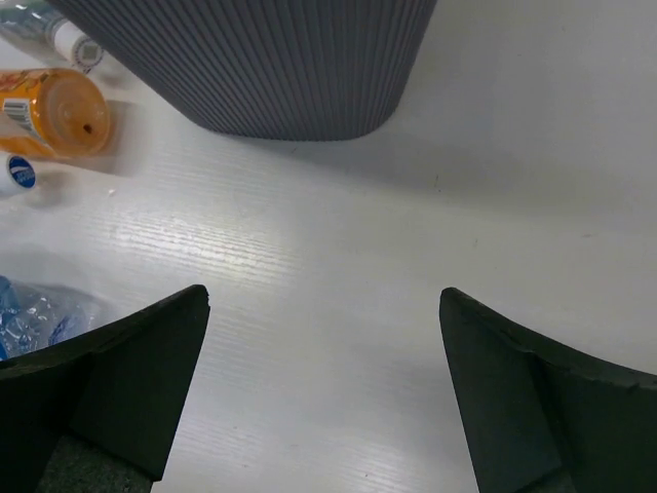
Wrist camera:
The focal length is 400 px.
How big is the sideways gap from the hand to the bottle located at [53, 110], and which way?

0.193 m to the left

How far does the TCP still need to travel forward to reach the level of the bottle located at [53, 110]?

Approx. 0.166 m

